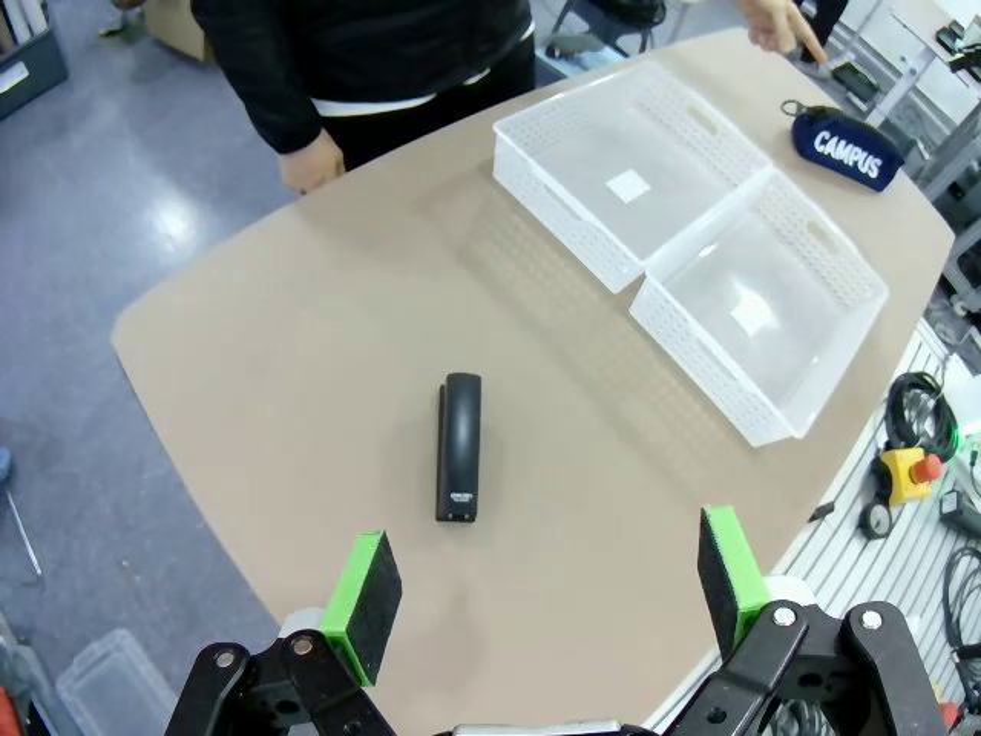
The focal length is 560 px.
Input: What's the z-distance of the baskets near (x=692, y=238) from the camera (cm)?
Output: about 53.7 cm
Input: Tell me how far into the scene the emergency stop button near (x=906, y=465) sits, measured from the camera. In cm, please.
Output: about 64.7 cm
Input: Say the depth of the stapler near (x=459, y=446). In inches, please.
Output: about 16.6 in
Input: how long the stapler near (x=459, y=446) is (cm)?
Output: about 11.7 cm
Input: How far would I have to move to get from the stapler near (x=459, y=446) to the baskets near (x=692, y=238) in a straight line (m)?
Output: about 0.325 m
